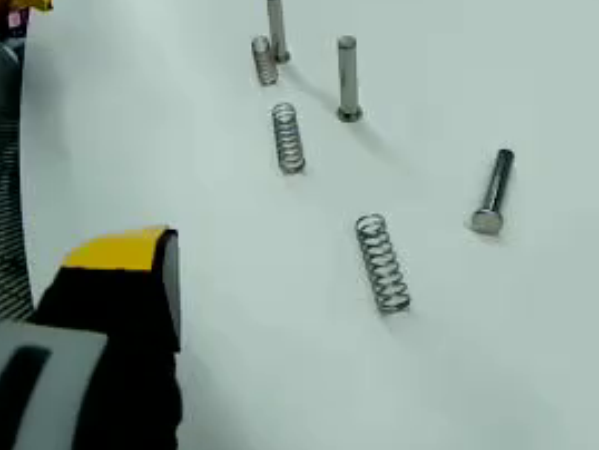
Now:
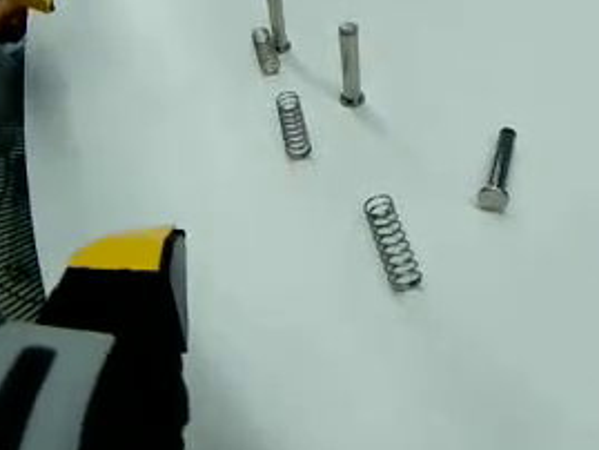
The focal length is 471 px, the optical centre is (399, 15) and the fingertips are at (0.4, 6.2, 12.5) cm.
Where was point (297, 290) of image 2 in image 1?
[285, 306]
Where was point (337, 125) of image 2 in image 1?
[333, 140]
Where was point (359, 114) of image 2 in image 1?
[356, 129]
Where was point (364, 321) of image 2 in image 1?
[355, 337]
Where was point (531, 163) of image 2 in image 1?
[527, 185]
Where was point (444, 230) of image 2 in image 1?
[436, 253]
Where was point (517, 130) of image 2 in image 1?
[515, 152]
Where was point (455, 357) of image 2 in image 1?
[442, 379]
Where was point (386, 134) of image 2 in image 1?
[382, 151]
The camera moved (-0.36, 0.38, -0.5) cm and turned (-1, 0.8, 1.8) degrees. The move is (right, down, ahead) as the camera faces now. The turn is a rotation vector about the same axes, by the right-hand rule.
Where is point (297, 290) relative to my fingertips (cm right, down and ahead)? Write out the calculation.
In image 1: (285, 306)
Lens distortion: too large to triangulate
Depth by eye ≈ 18.5 cm
Right of the camera ≈ -4.7 cm
Down from the camera ≈ 12.5 cm
From the fingertips = (right, down, depth) − fingertips = (-4.7, 12.5, 18.5) − (0.4, 6.2, 12.5) = (-5.1, 6.3, 6.0) cm
Would the fingertips close on that exact spot? no
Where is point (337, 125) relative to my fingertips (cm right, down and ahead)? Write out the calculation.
In image 1: (333, 140)
Lens distortion: small
Without the rotation = (333, 140) rotated by (1, -0.8, -1.8) degrees = (330, 134)
Disparity in y = 134 − 125 = 9 px, too small to triangulate
Depth by eye ≈ 29.2 cm
Right of the camera ≈ -4.0 cm
Down from the camera ≈ 7.0 cm
From the fingertips = (right, down, depth) − fingertips = (-4.0, 7.0, 29.2) − (0.4, 6.2, 12.5) = (-4.4, 0.8, 16.7) cm
Would the fingertips close on that exact spot? no
